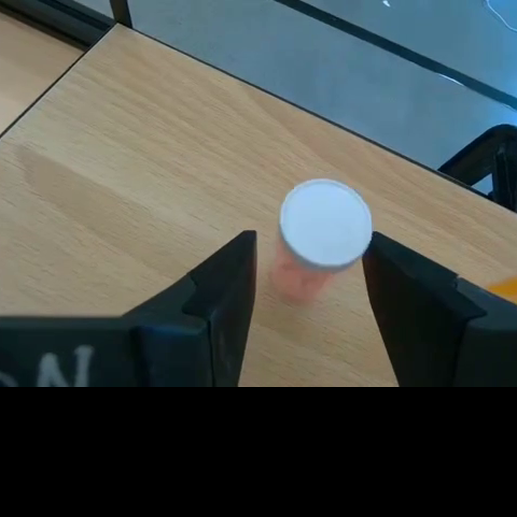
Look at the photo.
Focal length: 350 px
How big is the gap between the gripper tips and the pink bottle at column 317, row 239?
About 1.8 centimeters

